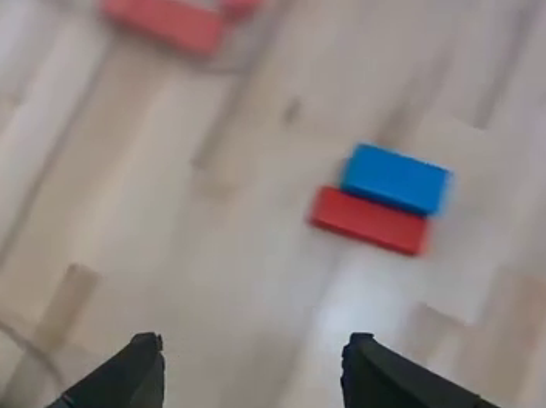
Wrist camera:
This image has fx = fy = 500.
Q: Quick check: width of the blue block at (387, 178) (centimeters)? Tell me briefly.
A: About 3.2 cm, judging by the image.
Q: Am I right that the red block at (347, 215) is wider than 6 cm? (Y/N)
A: N
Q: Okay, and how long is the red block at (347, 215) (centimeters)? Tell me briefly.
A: It's about 7.5 cm long.
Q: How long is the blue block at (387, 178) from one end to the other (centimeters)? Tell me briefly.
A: It measures roughly 6.2 cm.
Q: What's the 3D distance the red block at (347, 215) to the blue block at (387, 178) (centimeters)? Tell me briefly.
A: Looks like 3.4 cm.
